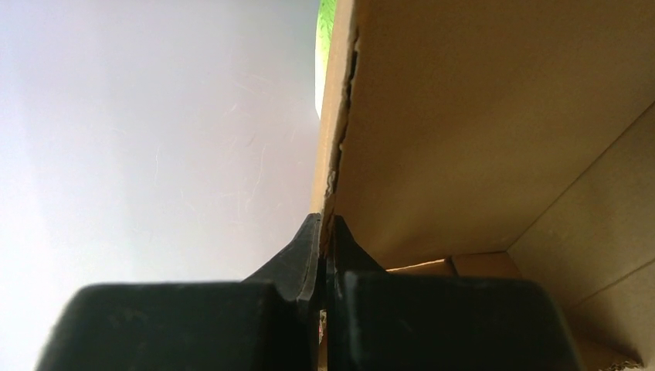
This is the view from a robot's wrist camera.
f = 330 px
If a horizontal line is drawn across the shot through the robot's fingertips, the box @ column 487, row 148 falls above it.
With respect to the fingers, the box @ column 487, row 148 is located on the right.
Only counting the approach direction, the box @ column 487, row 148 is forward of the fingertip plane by 5.4 cm.
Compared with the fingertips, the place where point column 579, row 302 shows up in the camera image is lower.
